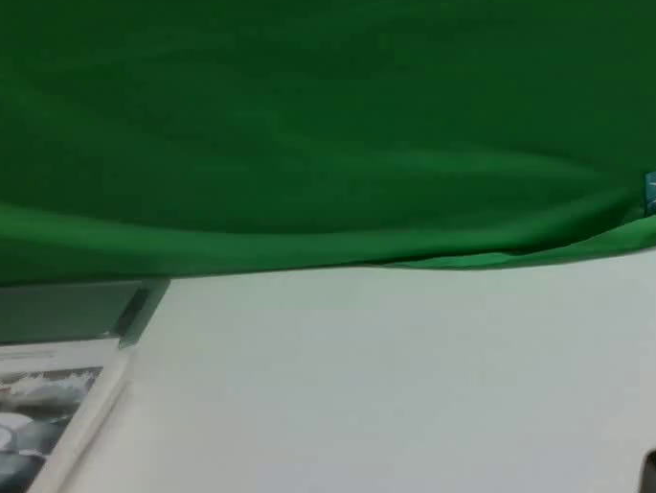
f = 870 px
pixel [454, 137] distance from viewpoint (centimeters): 58.4
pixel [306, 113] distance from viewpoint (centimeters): 58.2
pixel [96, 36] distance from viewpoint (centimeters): 56.4
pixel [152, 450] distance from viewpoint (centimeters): 43.0
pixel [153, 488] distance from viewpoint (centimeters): 40.0
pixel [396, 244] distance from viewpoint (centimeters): 60.6
